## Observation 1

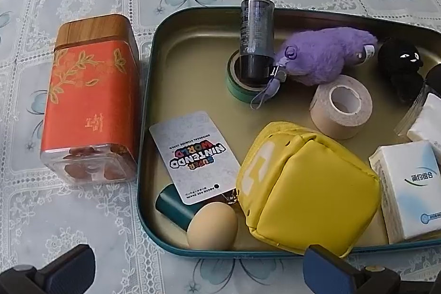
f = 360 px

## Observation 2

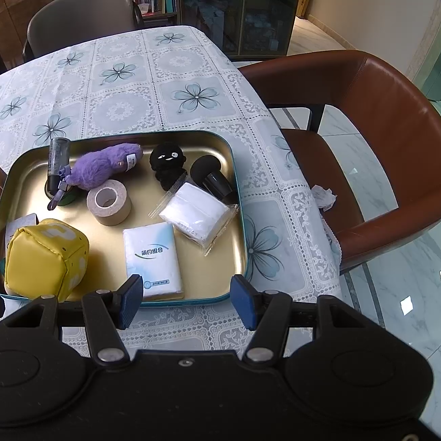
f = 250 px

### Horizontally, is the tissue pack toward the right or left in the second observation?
left

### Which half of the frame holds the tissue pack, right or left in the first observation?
right

